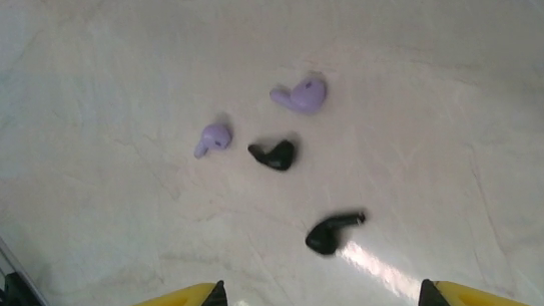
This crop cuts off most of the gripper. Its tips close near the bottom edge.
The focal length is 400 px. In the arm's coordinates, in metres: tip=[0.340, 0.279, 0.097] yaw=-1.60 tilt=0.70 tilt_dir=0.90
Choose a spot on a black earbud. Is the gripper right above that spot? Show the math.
Black earbud: at (324, 238)
Spot straight below the gripper: (436, 226)
Error right in the picture ~ -0.052 m
Error up in the picture ~ -0.012 m
Picture right, in the arm's axes = (cos(yaw), sin(yaw)) = (cos(-1.60), sin(-1.60)) = (-0.029, -1.000)
Picture up, in the arm's axes = (-sin(yaw), cos(yaw)) = (1.000, -0.029)
Move = error right * picture right + error up * picture up = -0.052 * (-0.029, -1.000) + (-0.012) * (1.000, -0.029) = (-0.010, 0.052) m
New position = tip + move = (0.340, 0.279) + (-0.010, 0.052) = (0.330, 0.331) m
Length of the move = sqrt((-0.010)**2 + 0.052**2) = 0.053 m
Lined up (within 0.02 m)? 0.053 >= 0.02, so no
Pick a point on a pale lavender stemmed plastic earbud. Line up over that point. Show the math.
Pale lavender stemmed plastic earbud: at (306, 97)
Spot straight below the gripper: (436, 226)
Error right in the picture ~ -0.060 m
Error up in the picture ~ 0.055 m
Picture right, in the arm's axes = (cos(yaw), sin(yaw)) = (cos(-1.60), sin(-1.60)) = (-0.029, -1.000)
Picture up, in the arm's axes = (-sin(yaw), cos(yaw)) = (1.000, -0.029)
Move = error right * picture right + error up * picture up = -0.060 * (-0.029, -1.000) + 0.055 * (1.000, -0.029) = (0.057, 0.058) m
New position = tip + move = (0.340, 0.279) + (0.057, 0.058) = (0.397, 0.337) m
Length of the move = sqrt(0.057**2 + 0.058**2) = 0.081 m
Lined up already (within 0.02 m)? 0.081 >= 0.02, so no
